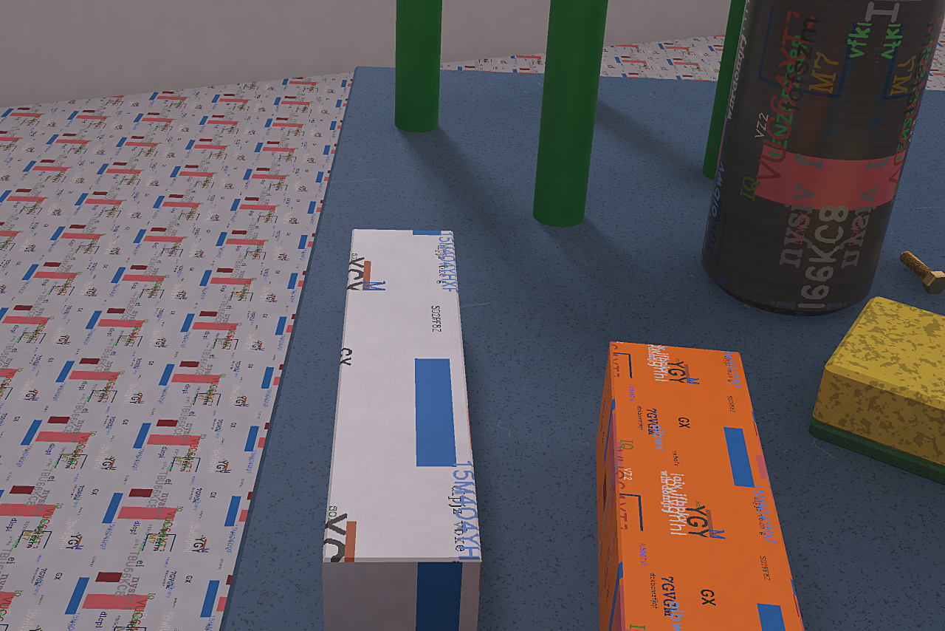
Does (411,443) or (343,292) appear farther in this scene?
(343,292)

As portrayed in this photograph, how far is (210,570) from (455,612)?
1319 millimetres

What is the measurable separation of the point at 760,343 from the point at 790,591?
7.57 inches

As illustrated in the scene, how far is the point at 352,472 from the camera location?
297mm

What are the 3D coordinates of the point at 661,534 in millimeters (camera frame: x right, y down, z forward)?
(47, 55, 271)

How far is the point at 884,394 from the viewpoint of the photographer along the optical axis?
360mm

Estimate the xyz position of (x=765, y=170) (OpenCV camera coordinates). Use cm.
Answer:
(11.6, -5.7, 42.7)

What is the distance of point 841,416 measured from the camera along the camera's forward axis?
37.2 cm

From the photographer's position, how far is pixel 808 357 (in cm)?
42.8

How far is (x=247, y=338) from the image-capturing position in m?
2.042

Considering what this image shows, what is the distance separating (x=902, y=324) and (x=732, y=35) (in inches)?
8.18

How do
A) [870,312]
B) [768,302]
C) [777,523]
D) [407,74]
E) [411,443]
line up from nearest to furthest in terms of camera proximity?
[777,523], [411,443], [870,312], [768,302], [407,74]

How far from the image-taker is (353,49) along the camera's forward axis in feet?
11.079

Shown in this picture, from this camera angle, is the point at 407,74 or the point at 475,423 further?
the point at 407,74

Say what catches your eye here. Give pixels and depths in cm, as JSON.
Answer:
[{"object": "box", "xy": [401, 445], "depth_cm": 30.8}]

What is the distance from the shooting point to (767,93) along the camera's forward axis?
0.416 m

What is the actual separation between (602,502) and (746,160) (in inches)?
6.87

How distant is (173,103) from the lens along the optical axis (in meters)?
3.093
